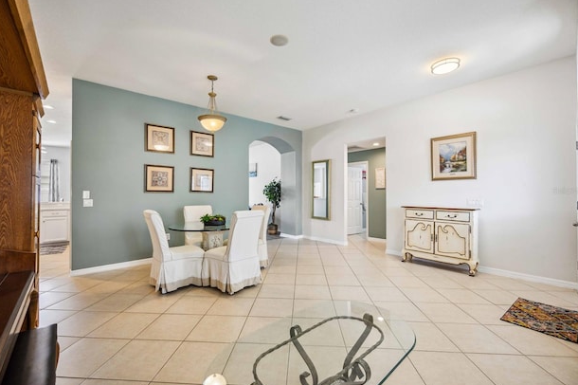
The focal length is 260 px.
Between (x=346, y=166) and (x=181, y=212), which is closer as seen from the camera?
(x=181, y=212)

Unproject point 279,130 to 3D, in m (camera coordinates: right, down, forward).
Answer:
(-0.23, -1.54, 6.35)

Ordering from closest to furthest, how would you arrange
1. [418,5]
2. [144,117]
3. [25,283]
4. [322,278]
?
[25,283]
[418,5]
[322,278]
[144,117]

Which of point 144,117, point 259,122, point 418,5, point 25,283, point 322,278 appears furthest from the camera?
point 259,122

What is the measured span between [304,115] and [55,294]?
4948 millimetres

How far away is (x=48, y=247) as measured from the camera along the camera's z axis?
5.46 m

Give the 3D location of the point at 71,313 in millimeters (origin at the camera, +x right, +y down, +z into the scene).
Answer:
(-2140, 1188, 2475)

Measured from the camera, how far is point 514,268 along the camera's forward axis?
366 cm

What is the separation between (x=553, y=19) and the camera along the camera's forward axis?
2.53m

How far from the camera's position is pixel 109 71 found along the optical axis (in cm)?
345

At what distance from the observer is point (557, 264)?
3.33 meters

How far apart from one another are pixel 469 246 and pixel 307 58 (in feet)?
11.3

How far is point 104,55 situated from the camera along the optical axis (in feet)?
9.97

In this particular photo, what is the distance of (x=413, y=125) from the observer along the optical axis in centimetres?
472

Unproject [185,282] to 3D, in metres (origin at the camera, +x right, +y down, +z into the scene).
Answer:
(-1.28, 1.10, 3.14)

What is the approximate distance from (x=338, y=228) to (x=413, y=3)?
4.57m

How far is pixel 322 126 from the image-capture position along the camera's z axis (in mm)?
6412

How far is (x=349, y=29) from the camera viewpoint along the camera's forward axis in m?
2.63

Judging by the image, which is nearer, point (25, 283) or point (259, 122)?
point (25, 283)

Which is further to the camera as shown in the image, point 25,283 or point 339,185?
point 339,185

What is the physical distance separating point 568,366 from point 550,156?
271 centimetres

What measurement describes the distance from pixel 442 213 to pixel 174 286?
3.96 m

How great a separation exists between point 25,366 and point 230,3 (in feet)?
8.95
